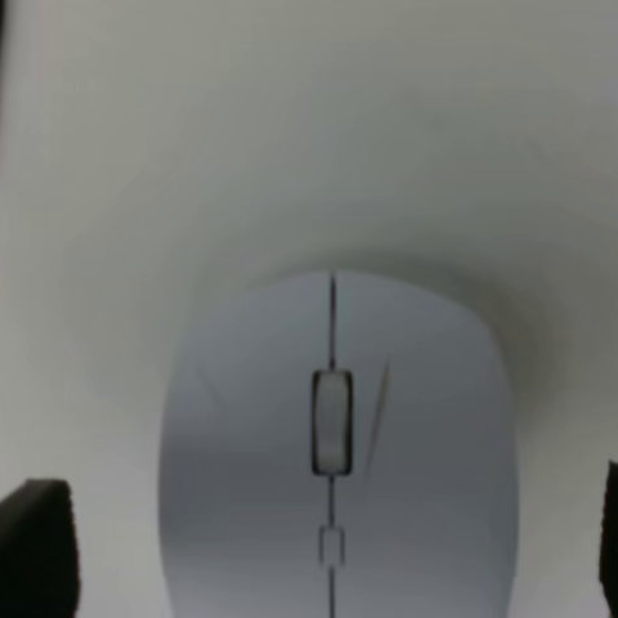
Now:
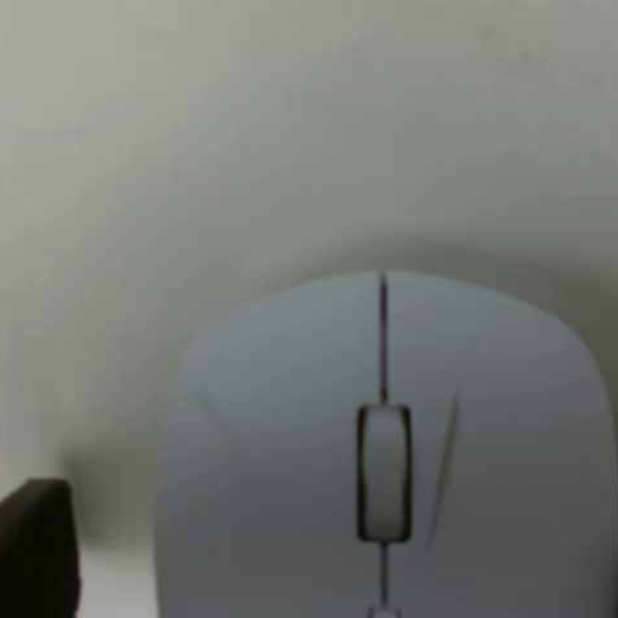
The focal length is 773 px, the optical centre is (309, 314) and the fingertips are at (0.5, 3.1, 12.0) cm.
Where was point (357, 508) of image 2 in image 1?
[311, 449]
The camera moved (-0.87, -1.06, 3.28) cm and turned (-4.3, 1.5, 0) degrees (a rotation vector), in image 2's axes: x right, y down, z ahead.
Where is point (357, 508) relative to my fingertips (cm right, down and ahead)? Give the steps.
Match in image 1: (311, 449)
Lens distortion: small
Corrected for the turn = (311, 449) rotated by (4.3, -1.5, 0) degrees = (291, 390)
Parallax in y = 390 - 508 = -118 px
Pixels from centre = 390 - 314 = 76 px
Depth = (focal length * move down - pixels from centre * move ahead) / parallax = (773 * (-1.06) - 76 * 3.28) / (-118) = (-819.38 - 249.28) / (-118) = -1068.66 / (-118) = 9.1 cm
Right of the camera = (x - centre x) * depth / focal length = (357 - 309) * 9.1 / 773 = 0.6 cm
Down from the camera = (y - centre y) * depth / focal length = (508 - 314) * 9.1 / 773 = 2.3 cm
Offset = (right, down, depth) - fingertips = (0.6, 2.3, 9.1) - (0.5, 3.1, 12.0) = (0.1, -0.8, -2.9) cm
Between the fingers? no
